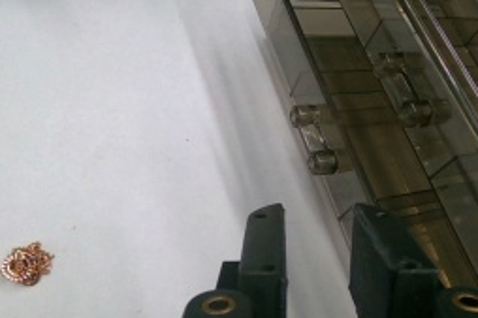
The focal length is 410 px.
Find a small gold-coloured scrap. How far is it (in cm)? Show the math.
Pixel: (27, 262)
Opposite edges: (14, 251), (41, 278)
Span in pixels = sqrt((41 - 14)^2 + (278 - 251)^2) = 38 px
Actual span ≈ 1.7 cm
Distance = focal length * actual span / span in pixels = 410 * 1.7 / 38 = 18.3 cm
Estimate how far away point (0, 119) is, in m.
0.200
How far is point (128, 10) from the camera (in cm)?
25.5
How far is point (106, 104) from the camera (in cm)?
22.1
